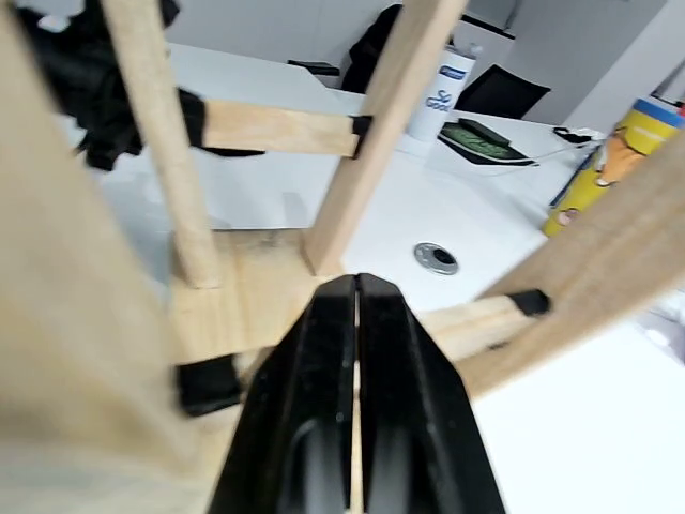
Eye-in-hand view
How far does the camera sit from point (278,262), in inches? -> Its depth is about 11.6 inches.
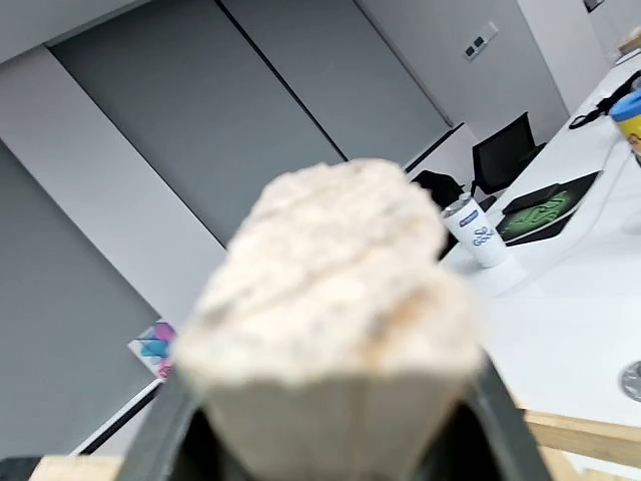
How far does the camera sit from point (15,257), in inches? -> Its depth is about 60.9 inches.
